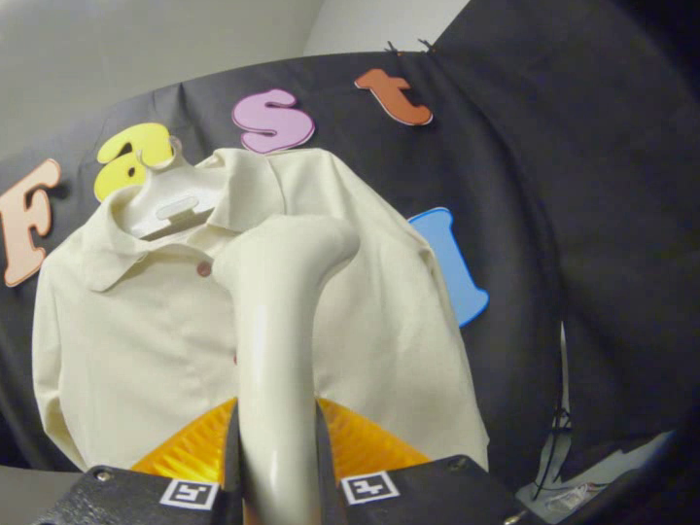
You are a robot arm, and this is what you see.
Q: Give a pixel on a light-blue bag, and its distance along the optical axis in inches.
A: I'd need a view that shows the light-blue bag, and this one doesn't.
